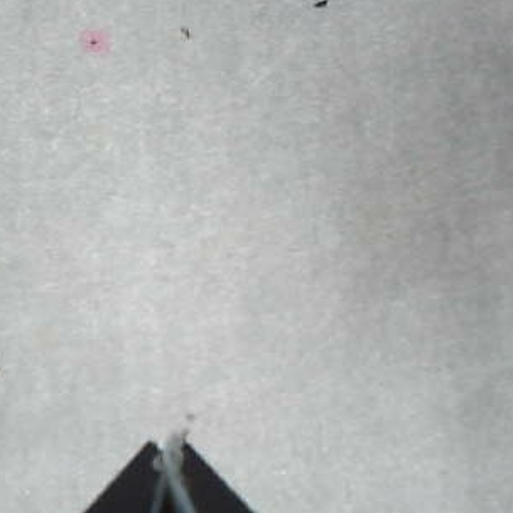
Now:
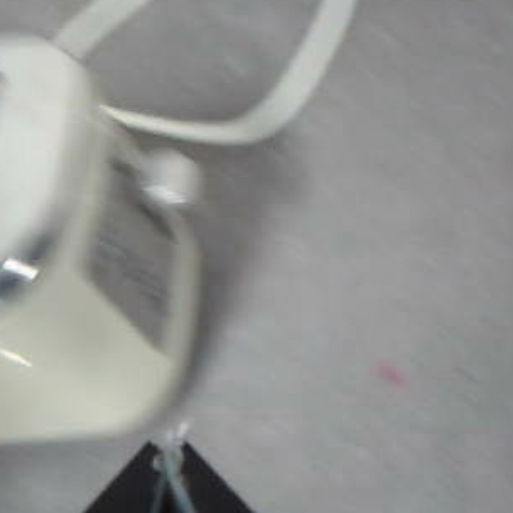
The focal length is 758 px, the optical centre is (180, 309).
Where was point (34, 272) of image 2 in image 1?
out of view
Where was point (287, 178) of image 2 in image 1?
out of view
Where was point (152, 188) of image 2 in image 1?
out of view
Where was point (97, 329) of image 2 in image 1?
out of view
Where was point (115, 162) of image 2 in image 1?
out of view
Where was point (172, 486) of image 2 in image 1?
on the gripper
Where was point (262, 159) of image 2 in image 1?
out of view
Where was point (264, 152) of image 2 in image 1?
out of view
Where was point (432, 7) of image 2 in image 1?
out of view
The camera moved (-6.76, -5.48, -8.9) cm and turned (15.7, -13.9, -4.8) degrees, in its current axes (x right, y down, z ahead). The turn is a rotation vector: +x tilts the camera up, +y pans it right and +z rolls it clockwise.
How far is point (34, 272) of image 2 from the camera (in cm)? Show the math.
Same point in image 1: out of view, so can't triangulate
Estimated depth ~ 29.5 cm
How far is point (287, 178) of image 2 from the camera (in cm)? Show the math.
Same point in image 1: out of view, so can't triangulate
Estimated depth ~ 48.0 cm
